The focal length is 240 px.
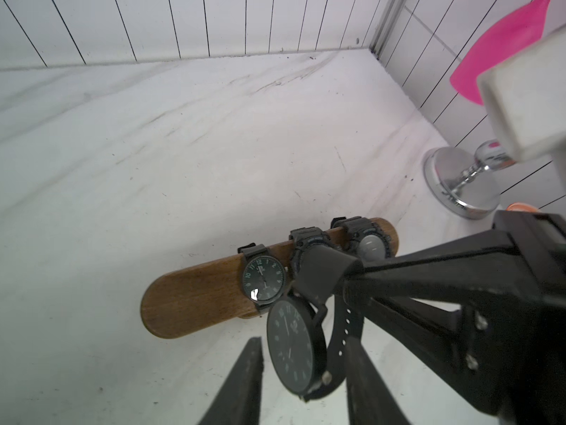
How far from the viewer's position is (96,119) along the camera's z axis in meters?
0.33

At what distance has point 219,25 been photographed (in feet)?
1.45

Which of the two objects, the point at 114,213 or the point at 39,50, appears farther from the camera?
the point at 39,50

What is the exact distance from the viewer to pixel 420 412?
0.24 meters

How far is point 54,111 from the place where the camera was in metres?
0.33

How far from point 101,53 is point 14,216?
0.25 metres

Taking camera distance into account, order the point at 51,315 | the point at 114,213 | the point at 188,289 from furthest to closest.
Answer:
1. the point at 114,213
2. the point at 51,315
3. the point at 188,289

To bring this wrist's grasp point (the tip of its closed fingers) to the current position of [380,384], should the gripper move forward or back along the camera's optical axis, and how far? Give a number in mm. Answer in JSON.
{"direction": "back", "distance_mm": 27}

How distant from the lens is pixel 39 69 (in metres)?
0.35

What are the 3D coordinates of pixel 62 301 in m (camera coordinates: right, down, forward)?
(-0.213, 0.081, 0.243)

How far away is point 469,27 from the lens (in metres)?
0.48

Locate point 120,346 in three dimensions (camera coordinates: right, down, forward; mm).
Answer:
(-154, 119, 235)

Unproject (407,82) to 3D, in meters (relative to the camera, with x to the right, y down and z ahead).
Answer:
(0.261, -0.254, 0.484)

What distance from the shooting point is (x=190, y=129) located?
34.4 cm

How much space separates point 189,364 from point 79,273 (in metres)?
0.14

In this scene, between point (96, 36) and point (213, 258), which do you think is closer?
point (213, 258)

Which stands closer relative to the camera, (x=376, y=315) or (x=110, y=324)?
(x=376, y=315)

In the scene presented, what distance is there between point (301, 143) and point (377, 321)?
294 mm

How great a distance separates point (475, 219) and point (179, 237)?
426 mm

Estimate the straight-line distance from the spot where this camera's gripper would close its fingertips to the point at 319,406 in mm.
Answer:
195

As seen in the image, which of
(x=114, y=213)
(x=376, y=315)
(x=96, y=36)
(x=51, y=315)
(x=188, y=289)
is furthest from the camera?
(x=96, y=36)

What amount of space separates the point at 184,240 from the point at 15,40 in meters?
0.38

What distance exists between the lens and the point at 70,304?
243 mm

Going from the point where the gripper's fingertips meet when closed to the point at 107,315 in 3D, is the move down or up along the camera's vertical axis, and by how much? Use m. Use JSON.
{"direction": "down", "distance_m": 0.044}

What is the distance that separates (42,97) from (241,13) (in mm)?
342

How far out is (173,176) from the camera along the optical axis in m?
0.31

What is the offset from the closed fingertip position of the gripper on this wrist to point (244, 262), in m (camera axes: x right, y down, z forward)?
(-0.035, -0.013, 0.096)
